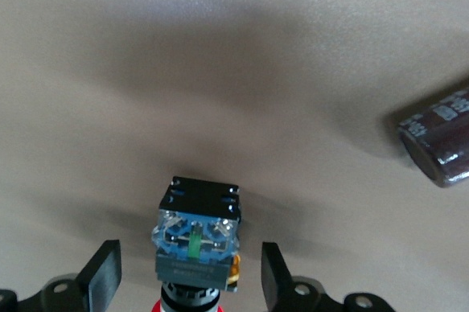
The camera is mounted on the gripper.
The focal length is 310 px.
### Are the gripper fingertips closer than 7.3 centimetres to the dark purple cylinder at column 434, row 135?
no

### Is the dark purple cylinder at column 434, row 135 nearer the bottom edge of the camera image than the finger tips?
no

